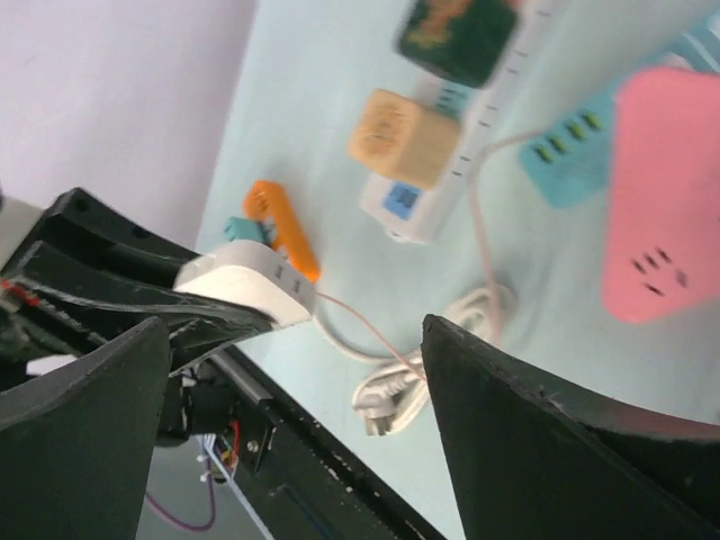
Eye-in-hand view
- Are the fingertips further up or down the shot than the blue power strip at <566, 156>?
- The fingertips are further down in the shot.
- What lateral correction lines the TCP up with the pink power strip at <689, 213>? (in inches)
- 7.7 in right or so.
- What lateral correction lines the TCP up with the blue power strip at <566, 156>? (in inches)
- 6.5 in right or so.
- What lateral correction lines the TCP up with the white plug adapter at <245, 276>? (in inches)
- 0.9 in left or so.
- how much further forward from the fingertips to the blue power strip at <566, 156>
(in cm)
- 16.1 cm or so.
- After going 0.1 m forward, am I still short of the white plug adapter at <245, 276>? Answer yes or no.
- no
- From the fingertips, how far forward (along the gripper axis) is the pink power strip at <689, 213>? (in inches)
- Roughly 3.6 in.
